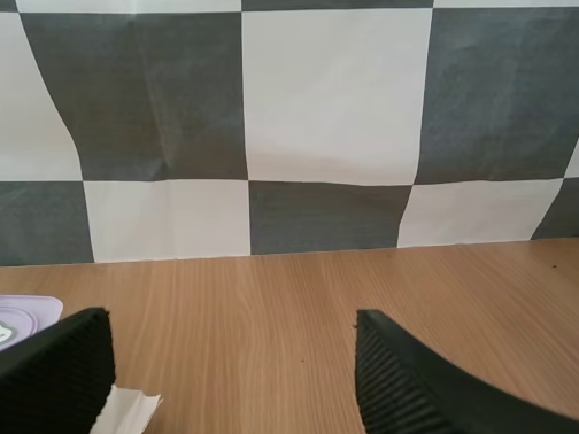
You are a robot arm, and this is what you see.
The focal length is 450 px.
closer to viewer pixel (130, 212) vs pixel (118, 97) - Pixel (118, 97).
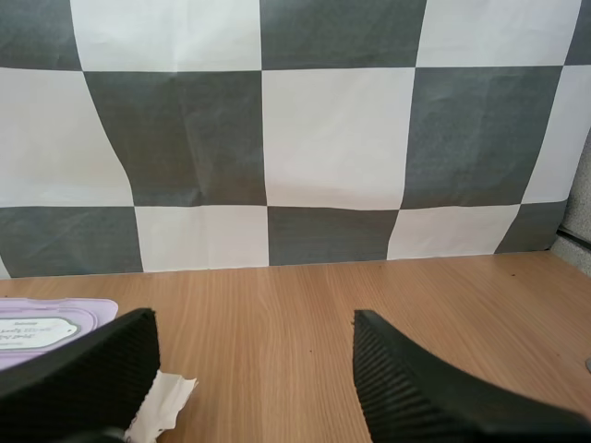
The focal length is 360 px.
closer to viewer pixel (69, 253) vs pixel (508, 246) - Pixel (69, 253).
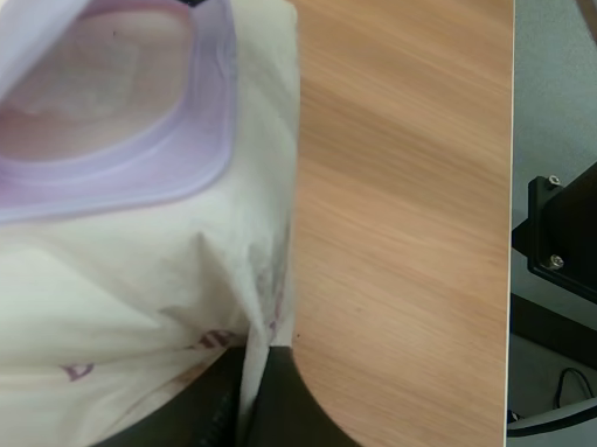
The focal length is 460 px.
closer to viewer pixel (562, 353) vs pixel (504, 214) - Pixel (504, 214).
